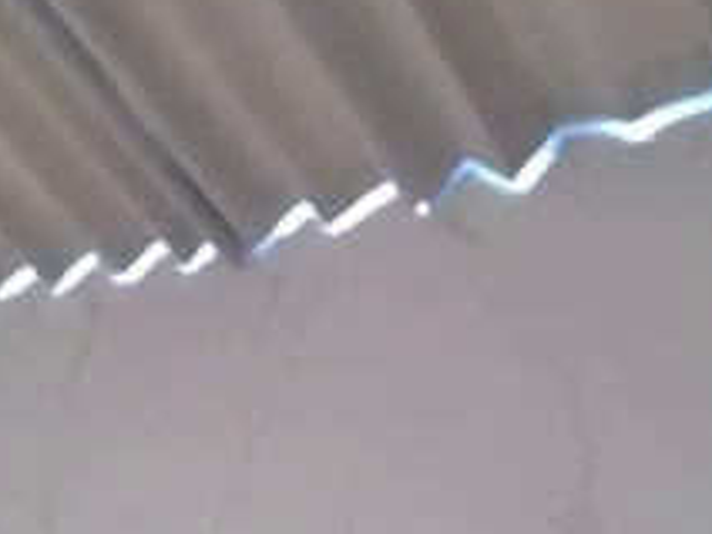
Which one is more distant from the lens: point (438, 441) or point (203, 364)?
Point (203, 364).

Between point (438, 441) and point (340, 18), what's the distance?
0.65 m.

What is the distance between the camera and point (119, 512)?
1.66 m.

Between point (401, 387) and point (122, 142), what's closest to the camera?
Point (401, 387).

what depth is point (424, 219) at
1.83 m.

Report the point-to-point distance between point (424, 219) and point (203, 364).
0.44 m.

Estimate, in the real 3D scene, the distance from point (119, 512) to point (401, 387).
0.49 m.

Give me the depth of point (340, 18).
1.65 m.

